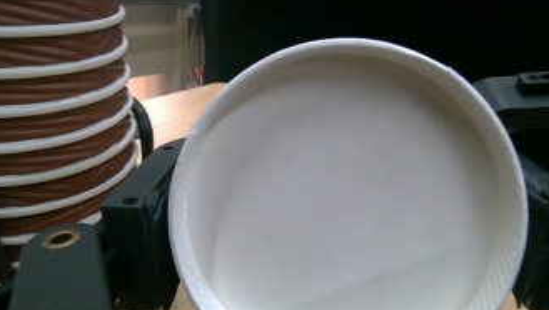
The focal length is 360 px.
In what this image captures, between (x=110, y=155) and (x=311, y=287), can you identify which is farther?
(x=110, y=155)

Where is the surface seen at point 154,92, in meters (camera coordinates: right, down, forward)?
(-0.676, -0.353, 2.066)

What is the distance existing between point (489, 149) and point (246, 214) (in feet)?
0.183

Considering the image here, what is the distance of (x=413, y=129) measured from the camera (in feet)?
0.266

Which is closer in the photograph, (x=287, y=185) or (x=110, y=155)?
(x=287, y=185)

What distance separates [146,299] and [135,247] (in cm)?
1.2

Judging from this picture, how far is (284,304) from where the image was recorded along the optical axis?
0.081m

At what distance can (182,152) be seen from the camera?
78mm

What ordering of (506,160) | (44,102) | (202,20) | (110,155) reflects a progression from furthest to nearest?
(202,20)
(110,155)
(44,102)
(506,160)

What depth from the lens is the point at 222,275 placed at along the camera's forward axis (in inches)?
3.24

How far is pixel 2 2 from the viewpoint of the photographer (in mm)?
118

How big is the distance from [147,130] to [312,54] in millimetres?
135

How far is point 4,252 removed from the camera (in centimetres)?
14.9

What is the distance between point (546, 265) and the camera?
0.235ft

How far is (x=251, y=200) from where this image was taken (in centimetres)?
8.3

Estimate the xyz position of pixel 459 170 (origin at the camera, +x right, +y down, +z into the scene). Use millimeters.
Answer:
(42, 4, 79)

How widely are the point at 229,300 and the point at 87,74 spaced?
0.357 feet

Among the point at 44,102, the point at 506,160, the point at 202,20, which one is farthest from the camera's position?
the point at 202,20

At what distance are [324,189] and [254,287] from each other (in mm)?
27

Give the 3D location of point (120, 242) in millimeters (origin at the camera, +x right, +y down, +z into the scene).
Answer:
(-31, 18, 74)

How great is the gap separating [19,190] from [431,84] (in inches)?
5.95

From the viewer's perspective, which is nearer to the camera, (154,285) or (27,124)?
(154,285)

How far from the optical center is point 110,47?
150 mm
